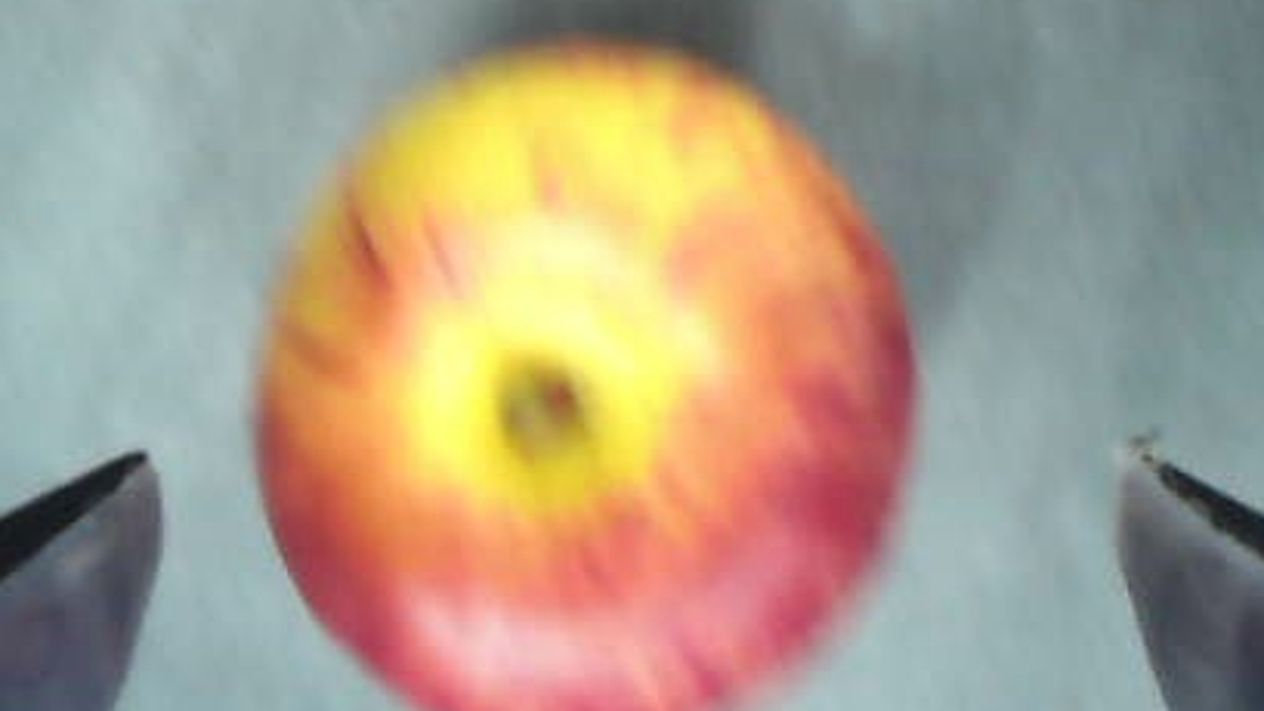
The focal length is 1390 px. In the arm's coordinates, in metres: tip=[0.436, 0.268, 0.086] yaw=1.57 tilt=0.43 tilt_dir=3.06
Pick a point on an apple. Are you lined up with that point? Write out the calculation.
Apple: pixel (588, 394)
Spot straight below the gripper: (655, 487)
Offset right in the picture ≈ -0.006 m
Offset up in the picture ≈ 0.009 m
Picture right, in the arm's axes = (cos(yaw), sin(yaw)) = (cos(1.57), sin(1.57)) = (0.001, 1.000)
Picture up, in the arm's axes = (-sin(yaw), cos(yaw)) = (-1.000, 0.001)
Move = offset right · picture right + offset up · picture up = -0.006 · (0.001, 1.000) + 0.009 · (-1.000, 0.001) = (-0.009, -0.006) m
Target = tip + move = (0.436, 0.268) + (-0.009, -0.006) = (0.427, 0.262) m
Length of the move = √((-0.009)² + (-0.006)²) = 0.011 m
Lined up (within 0.02 m)? 0.011 < 0.02, so yes
